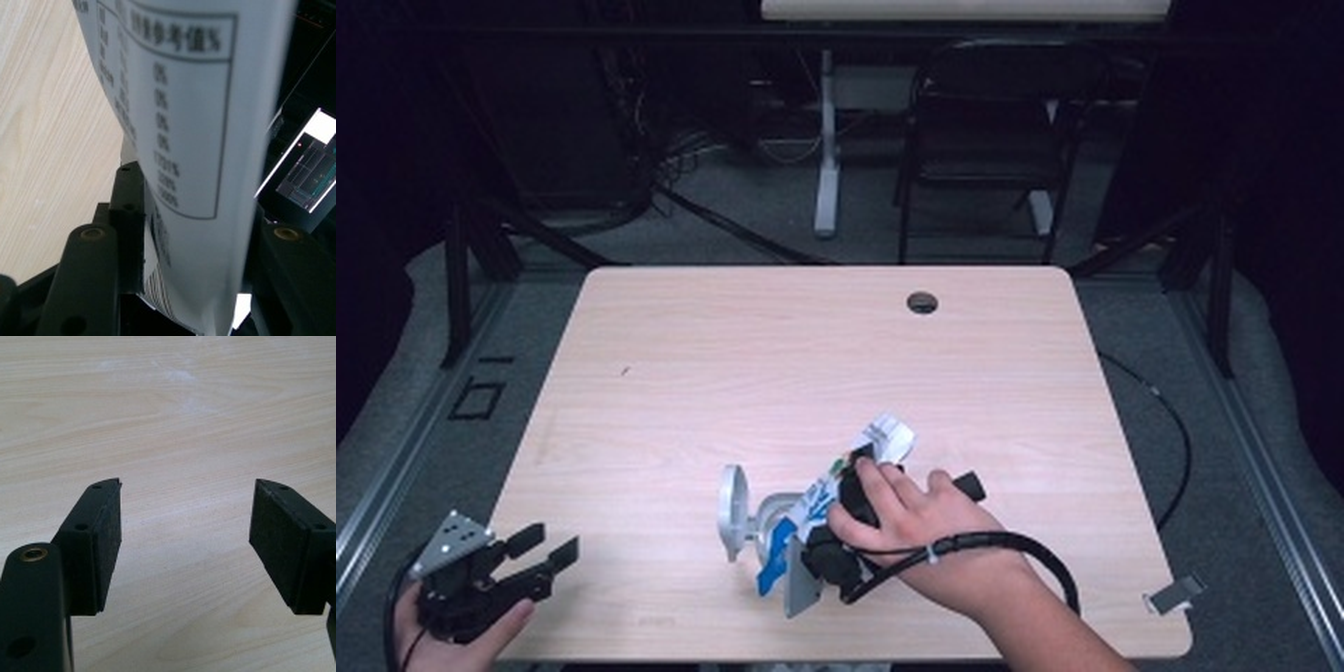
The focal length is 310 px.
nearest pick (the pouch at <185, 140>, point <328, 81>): the pouch at <185, 140>
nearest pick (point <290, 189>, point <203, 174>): point <203, 174>
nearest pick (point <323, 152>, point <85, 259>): point <85, 259>
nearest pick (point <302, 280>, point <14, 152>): point <302, 280>
